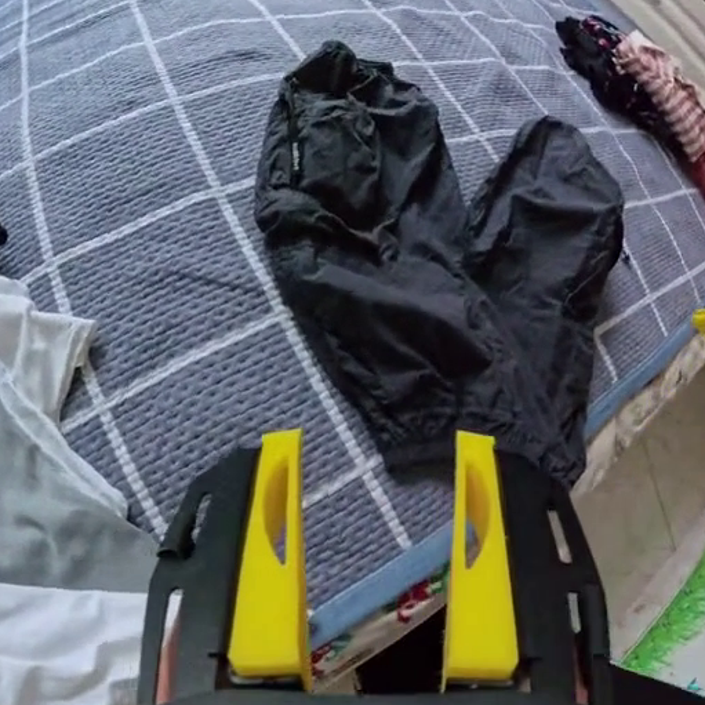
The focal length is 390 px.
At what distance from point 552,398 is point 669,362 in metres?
0.336

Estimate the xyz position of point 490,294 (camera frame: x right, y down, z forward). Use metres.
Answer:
(0.152, -0.069, 0.419)

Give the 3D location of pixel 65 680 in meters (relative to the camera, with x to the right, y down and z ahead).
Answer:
(-0.211, 0.212, 0.160)

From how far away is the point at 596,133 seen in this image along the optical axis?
60.6cm

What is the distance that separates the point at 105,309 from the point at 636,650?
1.529m

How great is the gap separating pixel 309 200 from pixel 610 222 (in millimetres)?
360

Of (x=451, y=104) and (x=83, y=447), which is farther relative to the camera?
(x=451, y=104)

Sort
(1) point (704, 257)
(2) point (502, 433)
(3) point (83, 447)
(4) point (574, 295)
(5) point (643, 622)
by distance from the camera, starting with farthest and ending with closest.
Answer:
(5) point (643, 622) → (1) point (704, 257) → (4) point (574, 295) → (2) point (502, 433) → (3) point (83, 447)

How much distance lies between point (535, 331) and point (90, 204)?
1.640 ft

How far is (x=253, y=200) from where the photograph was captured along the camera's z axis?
1.306 ft

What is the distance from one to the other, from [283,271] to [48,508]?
28.7cm

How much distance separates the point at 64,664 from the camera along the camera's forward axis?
0.547 feet

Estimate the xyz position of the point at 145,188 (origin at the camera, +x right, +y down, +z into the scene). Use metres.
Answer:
(-0.217, -0.181, 0.368)

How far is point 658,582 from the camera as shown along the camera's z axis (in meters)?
0.958

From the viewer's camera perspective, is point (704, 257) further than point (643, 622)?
No

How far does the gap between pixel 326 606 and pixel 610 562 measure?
1.191 metres

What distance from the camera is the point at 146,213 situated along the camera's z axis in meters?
0.363

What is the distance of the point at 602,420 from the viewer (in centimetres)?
43.8

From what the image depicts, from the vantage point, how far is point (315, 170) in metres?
0.379

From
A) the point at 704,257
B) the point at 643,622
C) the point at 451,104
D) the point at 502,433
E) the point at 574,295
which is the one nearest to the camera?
the point at 502,433

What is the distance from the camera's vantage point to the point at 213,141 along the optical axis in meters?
0.406

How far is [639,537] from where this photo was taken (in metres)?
1.016
